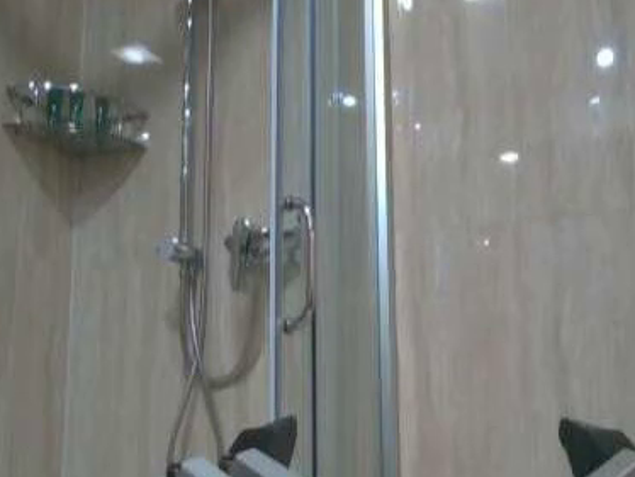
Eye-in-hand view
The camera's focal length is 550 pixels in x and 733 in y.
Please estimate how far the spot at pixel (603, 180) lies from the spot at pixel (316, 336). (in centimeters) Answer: 69 centimeters
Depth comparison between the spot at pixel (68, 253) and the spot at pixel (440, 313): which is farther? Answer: the spot at pixel (68, 253)
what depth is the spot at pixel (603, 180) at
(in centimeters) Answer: 111 centimeters
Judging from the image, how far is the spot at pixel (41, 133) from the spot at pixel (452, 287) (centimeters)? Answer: 104 centimeters
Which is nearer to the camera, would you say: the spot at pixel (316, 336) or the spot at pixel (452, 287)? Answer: the spot at pixel (316, 336)
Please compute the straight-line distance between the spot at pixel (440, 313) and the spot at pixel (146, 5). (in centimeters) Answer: 101 centimeters
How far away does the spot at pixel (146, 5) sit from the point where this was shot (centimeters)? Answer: 158 centimeters
